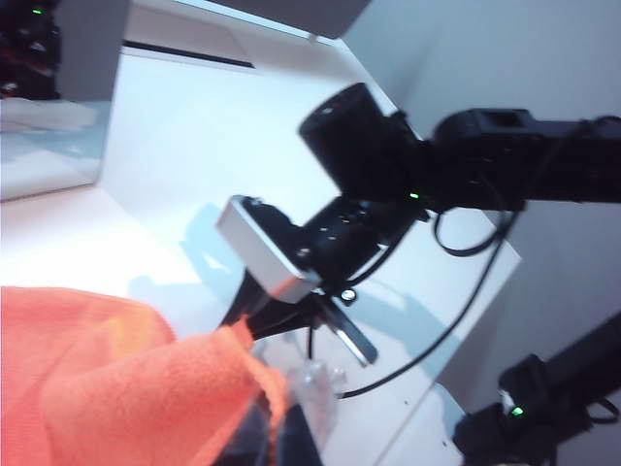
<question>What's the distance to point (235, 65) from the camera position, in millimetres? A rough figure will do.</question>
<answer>735 mm</answer>
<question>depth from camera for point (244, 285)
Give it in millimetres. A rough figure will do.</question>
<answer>336 mm</answer>
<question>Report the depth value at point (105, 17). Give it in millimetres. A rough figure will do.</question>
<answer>312 mm</answer>
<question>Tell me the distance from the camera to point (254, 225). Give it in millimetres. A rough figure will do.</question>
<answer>257 mm</answer>
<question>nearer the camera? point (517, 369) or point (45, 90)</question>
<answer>point (45, 90)</answer>
